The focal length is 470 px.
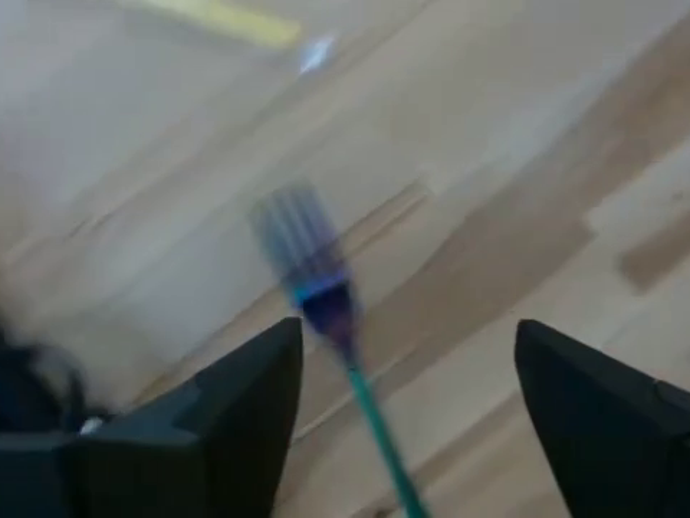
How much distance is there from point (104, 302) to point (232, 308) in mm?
54

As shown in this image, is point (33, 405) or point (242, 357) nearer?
point (242, 357)

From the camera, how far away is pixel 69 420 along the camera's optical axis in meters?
0.192

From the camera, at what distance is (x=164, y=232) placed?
204 millimetres

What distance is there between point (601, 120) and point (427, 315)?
0.119m

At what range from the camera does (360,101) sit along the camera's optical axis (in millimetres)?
202

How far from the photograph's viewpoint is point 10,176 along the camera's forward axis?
0.664 ft

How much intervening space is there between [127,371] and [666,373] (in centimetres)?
24.5

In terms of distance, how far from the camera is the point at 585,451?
7.5 cm

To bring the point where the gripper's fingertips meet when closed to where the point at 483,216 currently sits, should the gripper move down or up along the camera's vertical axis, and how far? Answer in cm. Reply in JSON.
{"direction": "up", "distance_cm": 3.9}

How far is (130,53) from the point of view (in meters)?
0.201

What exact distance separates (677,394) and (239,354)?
0.071 meters

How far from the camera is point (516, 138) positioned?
20.3cm

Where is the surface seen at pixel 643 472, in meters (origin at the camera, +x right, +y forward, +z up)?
(0.042, 0.062, -0.030)

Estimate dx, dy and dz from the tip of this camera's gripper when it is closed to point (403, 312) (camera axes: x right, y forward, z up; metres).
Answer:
(0.009, 0.098, -0.004)

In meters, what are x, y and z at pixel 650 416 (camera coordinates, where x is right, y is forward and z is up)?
(0.042, 0.061, -0.022)

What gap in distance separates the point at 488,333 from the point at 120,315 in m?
0.161

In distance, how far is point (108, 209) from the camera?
8.01 inches

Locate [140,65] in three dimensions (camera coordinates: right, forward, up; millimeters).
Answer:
(-86, 201, 81)

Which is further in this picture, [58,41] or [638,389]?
[58,41]

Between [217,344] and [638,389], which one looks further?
[217,344]

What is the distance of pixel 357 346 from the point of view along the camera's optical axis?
0.678 ft

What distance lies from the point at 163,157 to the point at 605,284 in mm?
205

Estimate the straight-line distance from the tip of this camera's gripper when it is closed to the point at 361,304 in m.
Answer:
0.098

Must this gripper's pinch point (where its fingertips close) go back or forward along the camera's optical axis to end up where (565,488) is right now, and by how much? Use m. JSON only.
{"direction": "back", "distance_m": 0.026}
